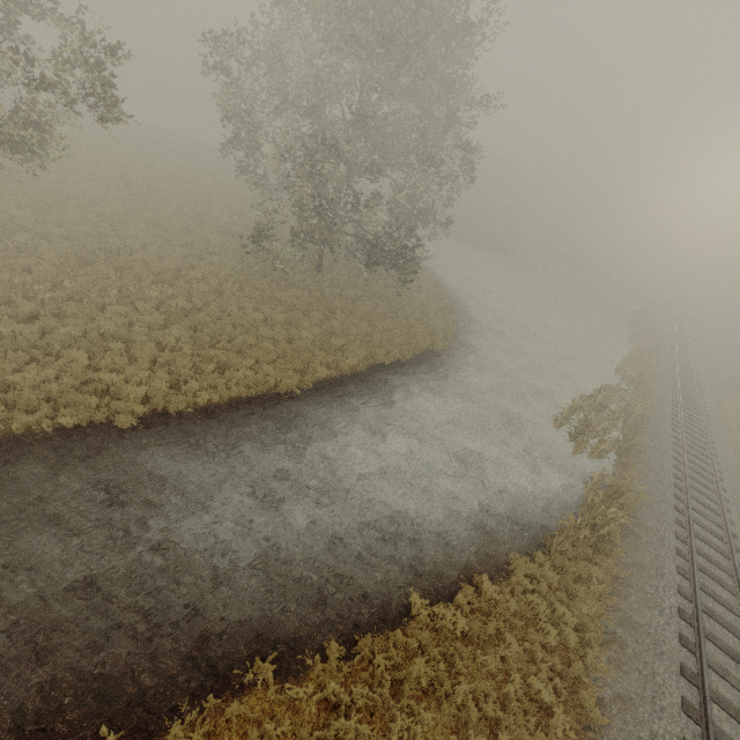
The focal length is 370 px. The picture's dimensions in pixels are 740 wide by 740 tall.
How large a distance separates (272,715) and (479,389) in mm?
16186

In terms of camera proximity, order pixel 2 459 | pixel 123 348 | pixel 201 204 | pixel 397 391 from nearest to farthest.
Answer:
1. pixel 2 459
2. pixel 123 348
3. pixel 397 391
4. pixel 201 204

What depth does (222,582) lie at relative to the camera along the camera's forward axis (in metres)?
8.38

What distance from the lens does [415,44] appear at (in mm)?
15031

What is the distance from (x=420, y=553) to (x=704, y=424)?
82.4ft

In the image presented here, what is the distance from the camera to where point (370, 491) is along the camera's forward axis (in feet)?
39.1

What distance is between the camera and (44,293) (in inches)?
516

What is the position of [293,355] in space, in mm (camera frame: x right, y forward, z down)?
(-3195, 15375, -601)

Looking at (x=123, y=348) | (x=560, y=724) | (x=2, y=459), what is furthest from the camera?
(x=123, y=348)

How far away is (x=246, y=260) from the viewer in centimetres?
2206

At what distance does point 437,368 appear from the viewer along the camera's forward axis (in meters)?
20.1

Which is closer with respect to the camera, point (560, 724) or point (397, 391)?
point (560, 724)

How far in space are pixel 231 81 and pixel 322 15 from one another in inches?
190

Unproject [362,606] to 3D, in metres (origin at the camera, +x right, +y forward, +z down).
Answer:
(-0.18, 8.94, 5.71)

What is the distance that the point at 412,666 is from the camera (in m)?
7.66

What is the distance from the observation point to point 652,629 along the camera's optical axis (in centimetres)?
1049

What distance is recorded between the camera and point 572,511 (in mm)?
14398

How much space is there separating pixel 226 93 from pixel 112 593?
70.1ft

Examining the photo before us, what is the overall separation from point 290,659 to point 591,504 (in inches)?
463

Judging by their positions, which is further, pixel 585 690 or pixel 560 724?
pixel 585 690

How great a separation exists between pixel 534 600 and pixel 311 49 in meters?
27.1

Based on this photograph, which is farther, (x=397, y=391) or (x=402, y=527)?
(x=397, y=391)
